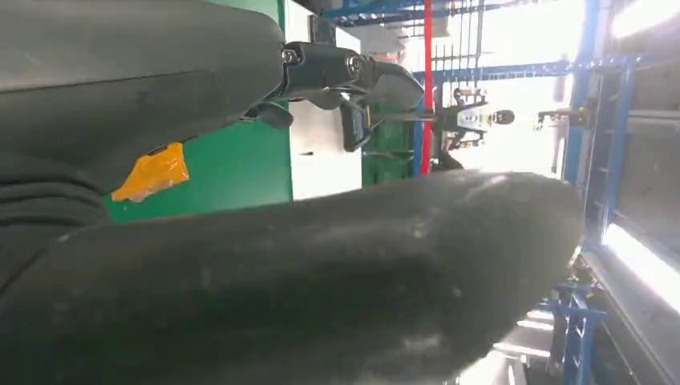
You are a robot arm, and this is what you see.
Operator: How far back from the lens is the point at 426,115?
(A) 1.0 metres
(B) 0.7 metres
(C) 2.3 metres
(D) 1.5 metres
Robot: (C) 2.3 metres
